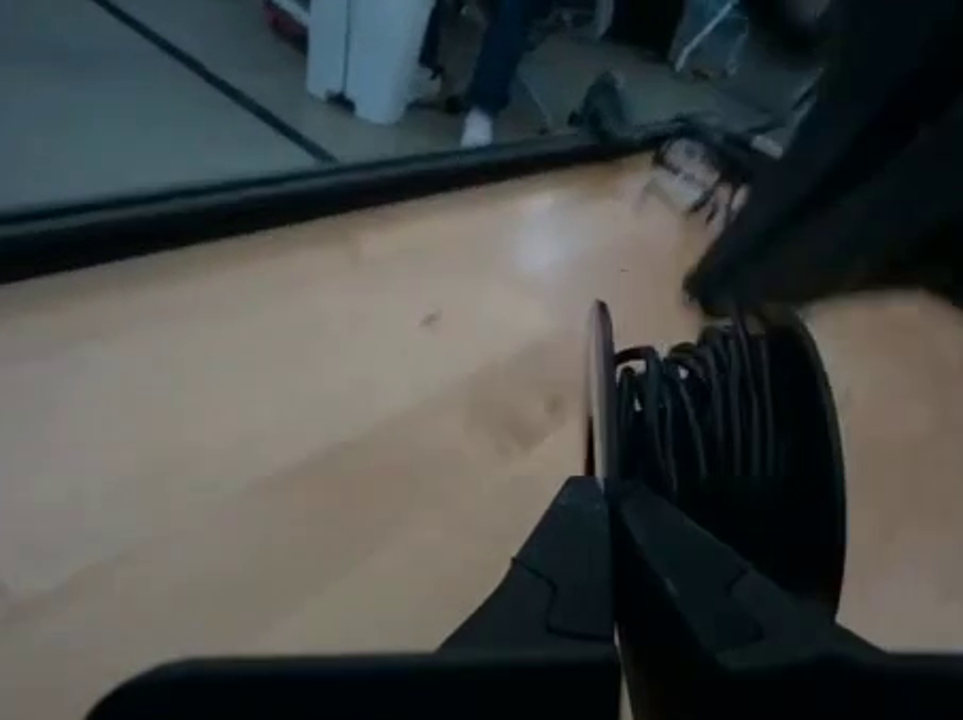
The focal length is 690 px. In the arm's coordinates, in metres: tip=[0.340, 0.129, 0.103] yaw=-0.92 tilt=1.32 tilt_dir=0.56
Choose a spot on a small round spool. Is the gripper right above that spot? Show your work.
Small round spool: at (717, 459)
Spot straight below the gripper: below the image
Offset right in the image: about 0.021 m
Offset up in the image: about 0.017 m
Image right, in the arm's axes = (cos(yaw), sin(yaw)) = (cos(-0.92), sin(-0.92)) = (0.606, -0.796)
Image up, in the arm's axes = (-sin(yaw), cos(yaw)) = (0.796, 0.606)
Move = offset right * image right + offset up * image up = 0.021 * (0.606, -0.796) + 0.017 * (0.796, 0.606) = (0.026, -0.006) m
New position = tip + move = (0.340, 0.129) + (0.026, -0.006) = (0.366, 0.123) m
Distance to move = sqrt(0.026^2 + (-0.006)^2) = 0.027 m
Lined up (within 0.02 m)? 0.027 >= 0.02, so no
